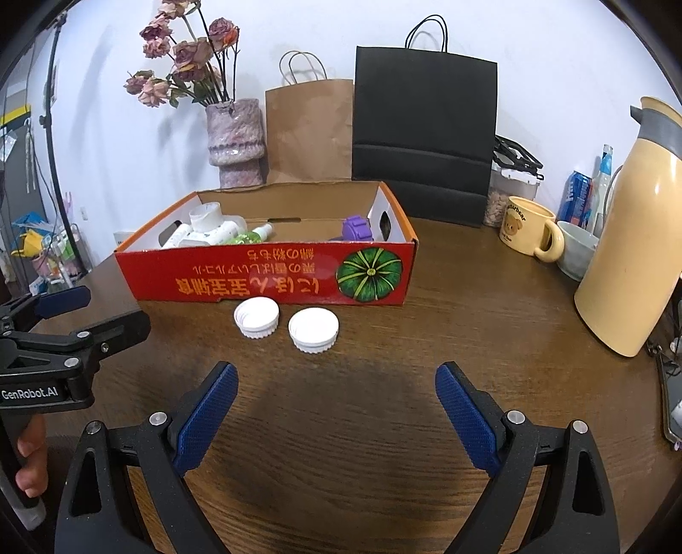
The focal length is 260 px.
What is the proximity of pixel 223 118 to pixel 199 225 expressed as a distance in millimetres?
301

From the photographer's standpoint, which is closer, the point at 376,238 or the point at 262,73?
the point at 376,238

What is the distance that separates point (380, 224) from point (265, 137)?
0.38 m

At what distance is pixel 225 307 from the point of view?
0.823 feet

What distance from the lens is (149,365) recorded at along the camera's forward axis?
0.604 feet

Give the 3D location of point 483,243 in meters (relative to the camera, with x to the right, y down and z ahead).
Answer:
(0.238, -0.073, 0.374)

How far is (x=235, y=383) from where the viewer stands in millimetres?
106

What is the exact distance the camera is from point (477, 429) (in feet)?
0.22

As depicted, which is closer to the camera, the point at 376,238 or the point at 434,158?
the point at 376,238

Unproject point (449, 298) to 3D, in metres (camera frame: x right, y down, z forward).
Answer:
(0.120, 0.011, 0.262)

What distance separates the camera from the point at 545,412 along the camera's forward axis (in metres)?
0.14

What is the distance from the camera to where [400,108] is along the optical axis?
35.7 cm

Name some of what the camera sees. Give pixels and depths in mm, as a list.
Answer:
- red box [264, 277]: 232 mm
- wooden table [469, 324]: 230 mm

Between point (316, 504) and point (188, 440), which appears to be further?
point (316, 504)

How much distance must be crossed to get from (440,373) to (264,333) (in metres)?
0.15

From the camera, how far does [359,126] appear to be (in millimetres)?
395

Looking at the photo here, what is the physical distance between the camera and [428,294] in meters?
0.27

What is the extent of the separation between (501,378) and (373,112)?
43.2cm
